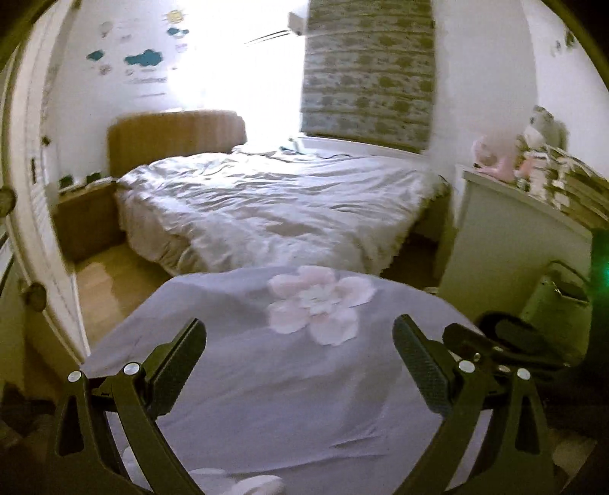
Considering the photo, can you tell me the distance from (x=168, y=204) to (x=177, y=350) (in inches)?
46.38

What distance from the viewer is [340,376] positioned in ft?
0.750

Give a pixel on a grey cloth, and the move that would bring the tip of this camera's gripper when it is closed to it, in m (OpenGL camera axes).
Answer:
(267,381), offset (-0.035, -0.100, -0.092)

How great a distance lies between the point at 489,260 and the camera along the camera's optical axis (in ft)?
1.809

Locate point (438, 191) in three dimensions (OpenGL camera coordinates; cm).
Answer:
(97.0, 44.0, -140.1)

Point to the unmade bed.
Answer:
[267, 198]

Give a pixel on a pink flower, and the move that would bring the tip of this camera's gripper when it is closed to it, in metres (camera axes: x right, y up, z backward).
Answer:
(316, 305), offset (0.024, -0.037, -0.198)

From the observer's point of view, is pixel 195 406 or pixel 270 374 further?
pixel 270 374

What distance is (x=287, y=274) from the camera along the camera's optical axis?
0.386 metres

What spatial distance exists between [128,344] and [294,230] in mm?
570

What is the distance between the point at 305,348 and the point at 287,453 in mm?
130

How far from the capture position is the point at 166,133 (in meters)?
1.752

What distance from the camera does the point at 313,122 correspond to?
6.485ft

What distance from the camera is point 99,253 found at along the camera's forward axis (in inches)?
52.80

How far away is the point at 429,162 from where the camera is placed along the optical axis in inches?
59.54

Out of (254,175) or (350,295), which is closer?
(350,295)

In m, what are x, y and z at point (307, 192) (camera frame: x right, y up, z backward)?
(0.040, 0.338, -1.245)

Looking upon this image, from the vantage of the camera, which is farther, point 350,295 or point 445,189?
point 445,189

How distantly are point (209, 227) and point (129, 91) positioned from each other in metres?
2.010

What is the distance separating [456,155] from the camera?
1350mm
